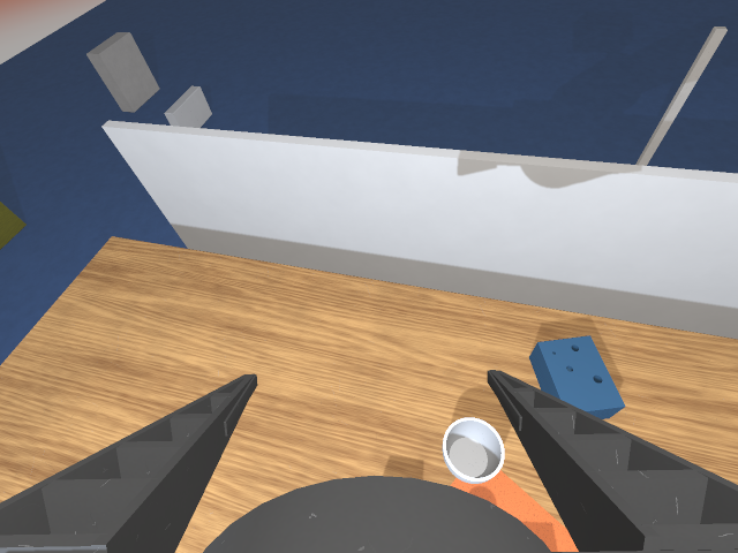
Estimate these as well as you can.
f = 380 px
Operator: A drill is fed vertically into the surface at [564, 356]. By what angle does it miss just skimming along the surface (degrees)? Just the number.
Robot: 90
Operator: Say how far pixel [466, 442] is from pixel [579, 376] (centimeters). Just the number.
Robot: 16.0
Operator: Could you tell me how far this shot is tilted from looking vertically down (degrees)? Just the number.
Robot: 37
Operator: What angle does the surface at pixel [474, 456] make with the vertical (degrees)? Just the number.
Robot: 90
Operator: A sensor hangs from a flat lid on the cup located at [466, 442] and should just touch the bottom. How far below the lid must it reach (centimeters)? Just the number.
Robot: 4.6
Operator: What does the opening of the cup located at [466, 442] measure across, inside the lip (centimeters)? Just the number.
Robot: 5.9
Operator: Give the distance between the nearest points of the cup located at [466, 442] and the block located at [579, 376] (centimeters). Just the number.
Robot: 8.5
